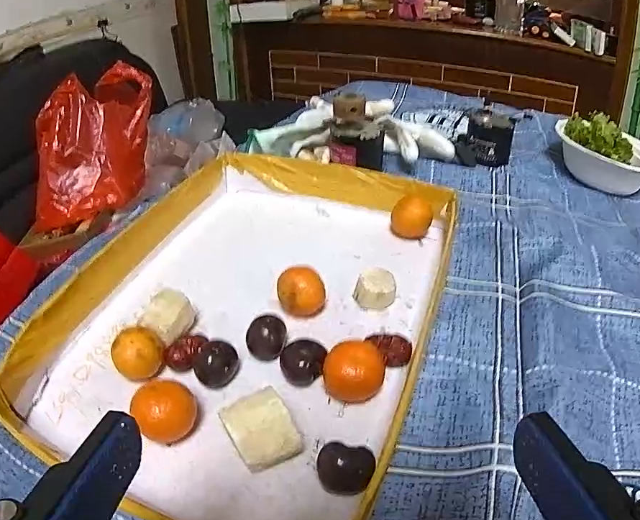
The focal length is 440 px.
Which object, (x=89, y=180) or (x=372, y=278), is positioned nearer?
(x=372, y=278)

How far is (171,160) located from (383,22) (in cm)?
70.3

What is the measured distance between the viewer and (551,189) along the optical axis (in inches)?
17.34

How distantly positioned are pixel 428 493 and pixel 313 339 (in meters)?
0.12

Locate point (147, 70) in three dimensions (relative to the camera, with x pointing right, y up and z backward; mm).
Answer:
(-597, 663, -1352)

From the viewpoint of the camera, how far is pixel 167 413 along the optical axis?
0.21m

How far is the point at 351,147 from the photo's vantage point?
1.442 feet

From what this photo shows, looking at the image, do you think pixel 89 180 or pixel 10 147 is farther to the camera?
pixel 10 147

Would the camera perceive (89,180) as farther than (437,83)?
No

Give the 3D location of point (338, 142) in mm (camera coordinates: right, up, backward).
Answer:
(18, 121, -444)

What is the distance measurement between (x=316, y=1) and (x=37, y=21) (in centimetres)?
92.1

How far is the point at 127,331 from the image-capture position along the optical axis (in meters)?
0.25

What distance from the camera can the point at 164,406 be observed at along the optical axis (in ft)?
0.68

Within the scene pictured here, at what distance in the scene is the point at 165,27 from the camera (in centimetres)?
159.9

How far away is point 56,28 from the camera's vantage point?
1146 mm

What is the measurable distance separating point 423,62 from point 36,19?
1.24m

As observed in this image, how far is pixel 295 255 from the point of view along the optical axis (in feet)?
1.16

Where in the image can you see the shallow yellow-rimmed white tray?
(401, 398)
